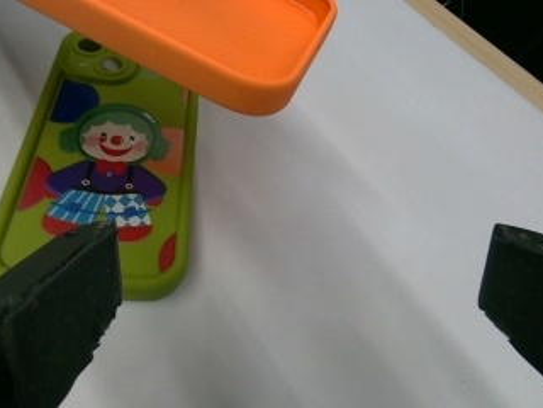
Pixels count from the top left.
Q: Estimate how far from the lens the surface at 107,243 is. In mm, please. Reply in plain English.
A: Looking through the camera, the surface at 107,243 is about 74mm away.
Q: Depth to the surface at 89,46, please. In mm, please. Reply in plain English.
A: Seen from the camera, the surface at 89,46 lies at a depth of 199mm.
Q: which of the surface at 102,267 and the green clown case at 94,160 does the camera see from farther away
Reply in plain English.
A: Of the pair the surface at 102,267 and the green clown case at 94,160, the one farther out is the green clown case at 94,160.
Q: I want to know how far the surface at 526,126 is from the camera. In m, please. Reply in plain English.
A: Looking through the camera, the surface at 526,126 is about 0.287m away.
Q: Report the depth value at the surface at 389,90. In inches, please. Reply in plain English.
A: The distance from the camera to the surface at 389,90 is 10.6in.
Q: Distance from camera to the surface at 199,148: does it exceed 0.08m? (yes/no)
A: Yes.
